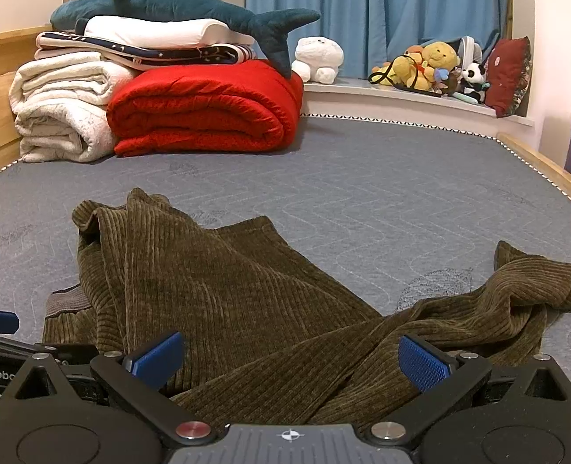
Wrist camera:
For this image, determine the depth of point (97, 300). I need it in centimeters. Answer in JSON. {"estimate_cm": 31.1}
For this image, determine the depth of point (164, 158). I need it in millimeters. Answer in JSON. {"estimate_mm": 938}
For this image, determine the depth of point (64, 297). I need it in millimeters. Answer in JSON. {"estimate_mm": 341}
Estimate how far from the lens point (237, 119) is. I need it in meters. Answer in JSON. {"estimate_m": 0.868}
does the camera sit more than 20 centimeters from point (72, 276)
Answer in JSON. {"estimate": true}
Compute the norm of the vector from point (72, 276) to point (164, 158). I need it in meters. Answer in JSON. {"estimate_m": 0.585}
